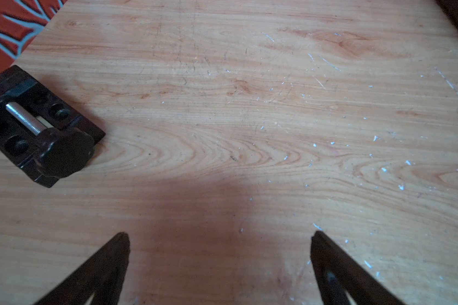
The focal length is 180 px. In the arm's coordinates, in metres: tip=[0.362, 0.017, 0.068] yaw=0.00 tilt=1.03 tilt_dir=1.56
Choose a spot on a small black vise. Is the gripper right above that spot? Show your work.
Small black vise: at (31, 129)
Where the gripper would land: (219, 247)
Offset right in the picture ~ -0.159 m
Offset up in the picture ~ 0.081 m
Picture right, in the arm's axes = (cos(yaw), sin(yaw)) = (cos(0.00), sin(0.00)) = (1.000, 0.000)
Picture up, in the arm's axes = (-sin(yaw), cos(yaw)) = (0.000, 1.000)
Move = offset right * picture right + offset up * picture up = -0.159 * (1.000, 0.000) + 0.081 * (0.000, 1.000) = (-0.159, 0.081) m
Goal = tip + move = (0.362, 0.017) + (-0.159, 0.081) = (0.203, 0.098) m
Length of the move = sqrt((-0.159)**2 + 0.081**2) = 0.178 m
Lined up (within 0.02 m)? 0.178 >= 0.02, so no
